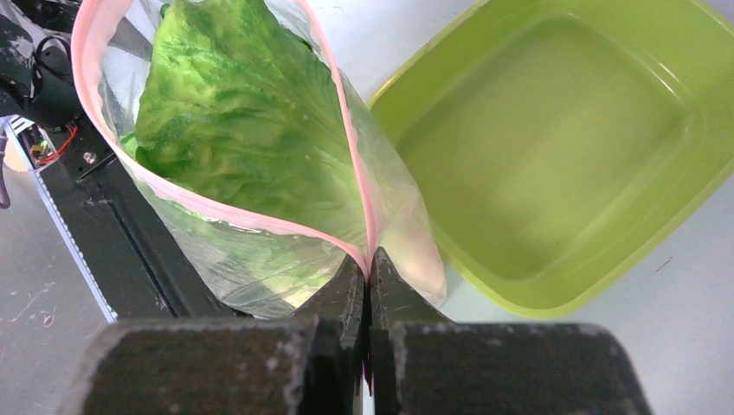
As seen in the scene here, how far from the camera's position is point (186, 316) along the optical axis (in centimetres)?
41.9

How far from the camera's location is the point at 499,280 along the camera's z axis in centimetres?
39.2

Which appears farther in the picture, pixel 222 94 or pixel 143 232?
pixel 143 232

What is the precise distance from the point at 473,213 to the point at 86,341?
465 mm

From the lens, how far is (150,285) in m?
0.43

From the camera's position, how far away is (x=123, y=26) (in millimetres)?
157

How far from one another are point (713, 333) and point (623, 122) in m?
0.23

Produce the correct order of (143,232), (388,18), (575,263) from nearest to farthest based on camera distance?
(575,263), (143,232), (388,18)

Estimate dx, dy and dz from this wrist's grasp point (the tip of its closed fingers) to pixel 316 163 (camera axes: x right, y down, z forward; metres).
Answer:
(-0.022, -0.036, 0.008)

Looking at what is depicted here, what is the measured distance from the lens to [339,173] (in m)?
0.16

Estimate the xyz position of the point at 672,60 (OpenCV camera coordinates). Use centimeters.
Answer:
(33.3, -16.3, 40.5)

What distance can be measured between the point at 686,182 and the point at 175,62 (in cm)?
42.8

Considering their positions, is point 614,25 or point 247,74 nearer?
point 247,74

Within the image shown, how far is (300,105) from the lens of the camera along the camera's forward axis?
0.15m

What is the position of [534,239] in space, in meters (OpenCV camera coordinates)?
(0.178, 0.032, 0.401)

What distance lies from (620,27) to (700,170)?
0.19m

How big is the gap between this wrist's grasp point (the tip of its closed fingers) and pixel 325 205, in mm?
27

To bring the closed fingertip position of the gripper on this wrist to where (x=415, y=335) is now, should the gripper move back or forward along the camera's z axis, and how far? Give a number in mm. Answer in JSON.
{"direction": "back", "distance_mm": 115}

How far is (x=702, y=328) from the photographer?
1.217 ft

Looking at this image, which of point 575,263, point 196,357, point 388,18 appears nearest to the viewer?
point 196,357

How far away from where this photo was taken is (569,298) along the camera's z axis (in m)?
0.32

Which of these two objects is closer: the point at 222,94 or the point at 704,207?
the point at 222,94

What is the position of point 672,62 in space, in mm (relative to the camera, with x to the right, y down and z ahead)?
(334, -161, 406)

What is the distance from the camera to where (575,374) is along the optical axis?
31mm

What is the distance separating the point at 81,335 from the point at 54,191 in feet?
0.61

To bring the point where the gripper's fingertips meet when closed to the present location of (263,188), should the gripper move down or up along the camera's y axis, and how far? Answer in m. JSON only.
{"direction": "up", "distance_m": 0.026}
